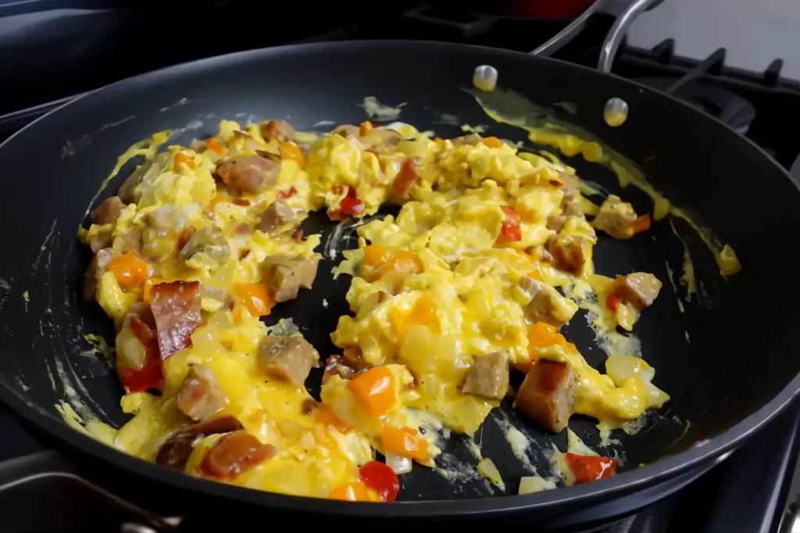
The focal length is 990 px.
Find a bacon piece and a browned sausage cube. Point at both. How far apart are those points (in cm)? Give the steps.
Bacon piece: at (175, 314), depth ≈ 34.6 cm
Browned sausage cube: at (548, 394), depth ≈ 32.3 cm
Offset across the image ≈ 12.9 cm
Depth offset = 34.6 - 32.3 = 2.3 cm
Total distance = √(offset across the image² + depth offset²) = √(12.9² + 2.3²) = 13.1 cm
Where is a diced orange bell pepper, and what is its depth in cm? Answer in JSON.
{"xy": [374, 390], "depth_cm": 32.2}
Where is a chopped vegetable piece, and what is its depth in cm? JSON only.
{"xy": [591, 467], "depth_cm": 31.1}
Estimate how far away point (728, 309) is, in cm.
36.9
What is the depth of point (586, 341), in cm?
36.2
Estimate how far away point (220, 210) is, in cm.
40.8
